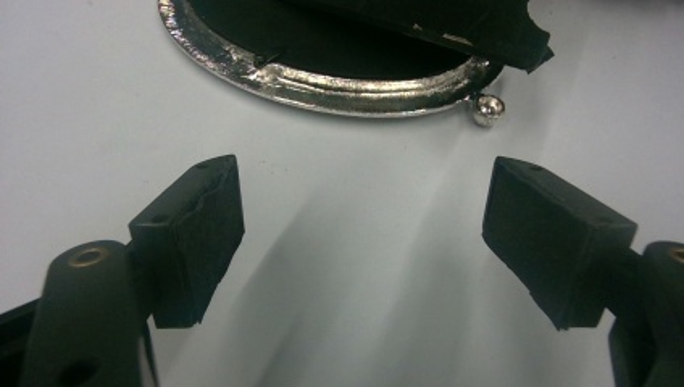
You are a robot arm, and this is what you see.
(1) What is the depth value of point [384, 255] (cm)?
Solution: About 11.5 centimetres.
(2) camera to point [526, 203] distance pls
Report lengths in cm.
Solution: It's 8.2 centimetres away.
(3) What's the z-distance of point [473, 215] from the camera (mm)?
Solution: The camera is 122 millimetres from point [473, 215].
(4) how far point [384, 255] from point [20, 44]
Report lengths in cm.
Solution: Around 19.6 centimetres, point to point.
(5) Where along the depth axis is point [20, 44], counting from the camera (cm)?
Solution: That's 16.5 centimetres.
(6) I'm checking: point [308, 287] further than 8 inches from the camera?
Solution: no
